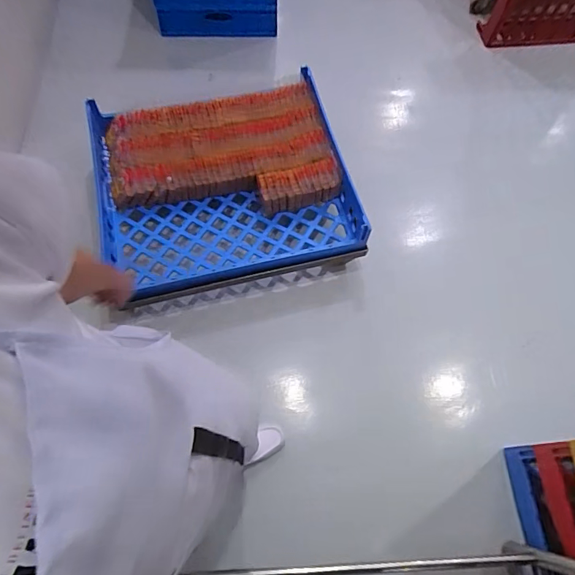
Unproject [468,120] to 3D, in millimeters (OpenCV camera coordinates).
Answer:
(768, -711, 1859)

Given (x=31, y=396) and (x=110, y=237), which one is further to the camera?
(x=110, y=237)

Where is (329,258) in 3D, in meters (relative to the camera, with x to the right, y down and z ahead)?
(0.128, -0.089, 1.335)

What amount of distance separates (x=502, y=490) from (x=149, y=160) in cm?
139.6

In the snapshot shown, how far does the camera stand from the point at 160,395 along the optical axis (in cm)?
30.6

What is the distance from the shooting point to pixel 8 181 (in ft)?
6.73

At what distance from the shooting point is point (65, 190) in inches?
80.69

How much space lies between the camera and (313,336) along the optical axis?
4.550ft

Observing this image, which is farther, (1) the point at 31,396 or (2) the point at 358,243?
(2) the point at 358,243

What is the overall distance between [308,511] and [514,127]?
167.9cm

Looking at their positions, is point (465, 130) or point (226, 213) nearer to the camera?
point (226, 213)

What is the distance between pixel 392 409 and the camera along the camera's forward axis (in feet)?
4.32

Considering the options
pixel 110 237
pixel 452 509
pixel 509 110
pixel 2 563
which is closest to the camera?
pixel 2 563

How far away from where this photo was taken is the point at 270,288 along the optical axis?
1.42 metres

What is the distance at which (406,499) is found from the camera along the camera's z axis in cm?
118.5

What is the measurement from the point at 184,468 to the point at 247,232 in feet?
3.58

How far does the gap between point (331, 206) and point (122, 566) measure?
125.9 cm

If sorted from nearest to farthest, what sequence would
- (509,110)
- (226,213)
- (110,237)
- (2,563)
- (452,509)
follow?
(2,563)
(452,509)
(110,237)
(226,213)
(509,110)

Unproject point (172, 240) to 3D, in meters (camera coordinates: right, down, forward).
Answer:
(-0.372, -0.152, 1.413)

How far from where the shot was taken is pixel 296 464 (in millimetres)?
1256

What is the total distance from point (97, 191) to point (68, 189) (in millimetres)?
775

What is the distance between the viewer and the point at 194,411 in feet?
1.33

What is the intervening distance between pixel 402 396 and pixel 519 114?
132.3 cm
